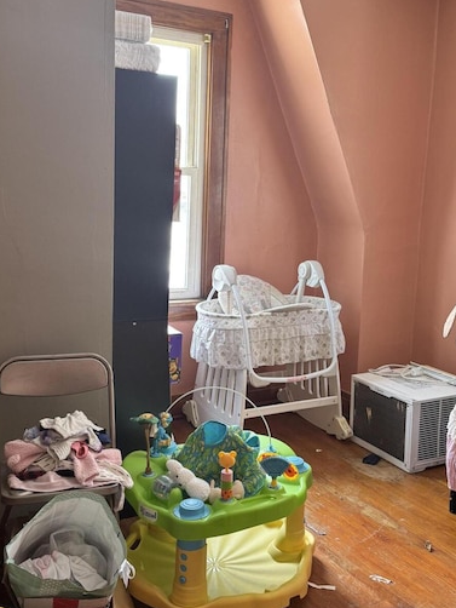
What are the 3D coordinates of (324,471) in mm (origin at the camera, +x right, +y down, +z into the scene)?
(455, 782, 3393)

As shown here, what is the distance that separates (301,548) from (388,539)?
1.46 feet

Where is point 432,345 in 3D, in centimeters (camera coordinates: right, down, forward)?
(117, 24, 410)

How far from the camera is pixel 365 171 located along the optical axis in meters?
3.84

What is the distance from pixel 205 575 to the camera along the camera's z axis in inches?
89.4

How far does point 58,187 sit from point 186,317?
63.3 inches

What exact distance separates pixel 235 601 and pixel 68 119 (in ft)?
5.38

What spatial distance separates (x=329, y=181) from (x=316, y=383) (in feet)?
3.66

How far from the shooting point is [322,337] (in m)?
3.68

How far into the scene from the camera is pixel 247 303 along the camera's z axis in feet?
12.4

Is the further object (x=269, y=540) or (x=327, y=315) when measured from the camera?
(x=327, y=315)

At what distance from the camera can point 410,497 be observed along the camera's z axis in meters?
3.16

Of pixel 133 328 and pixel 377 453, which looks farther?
pixel 377 453

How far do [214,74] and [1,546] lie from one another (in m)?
2.50

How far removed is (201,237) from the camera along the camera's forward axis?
12.9ft

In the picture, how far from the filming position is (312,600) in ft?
7.87

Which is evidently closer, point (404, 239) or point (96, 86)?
point (96, 86)

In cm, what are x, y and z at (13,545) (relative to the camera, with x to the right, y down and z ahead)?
(-56, 63, 194)

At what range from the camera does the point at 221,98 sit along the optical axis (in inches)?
149

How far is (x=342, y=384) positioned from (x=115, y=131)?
2.17 meters

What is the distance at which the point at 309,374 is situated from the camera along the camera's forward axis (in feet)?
11.7
